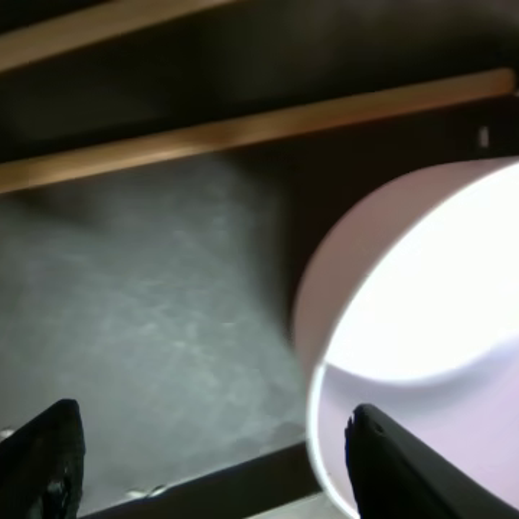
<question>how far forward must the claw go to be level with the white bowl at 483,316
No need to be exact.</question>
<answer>approx. 7 centimetres</answer>
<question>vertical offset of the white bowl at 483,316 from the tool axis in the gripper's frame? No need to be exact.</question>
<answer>down 2 centimetres</answer>
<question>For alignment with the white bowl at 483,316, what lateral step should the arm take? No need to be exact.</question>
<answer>right 10 centimetres</answer>
